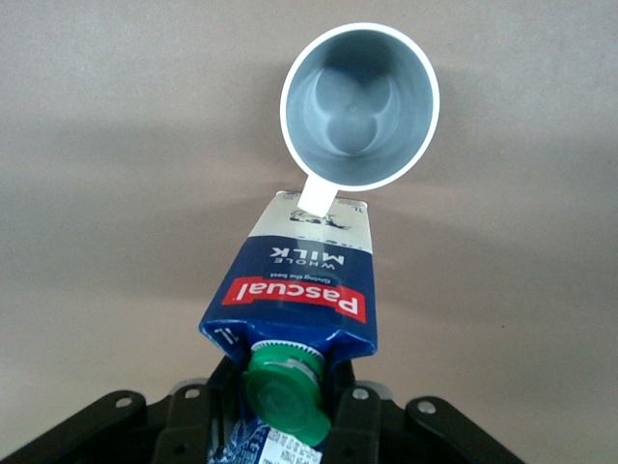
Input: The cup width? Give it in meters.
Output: The cup: about 0.079 meters.
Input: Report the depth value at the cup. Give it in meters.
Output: The camera is 0.277 meters from the cup.
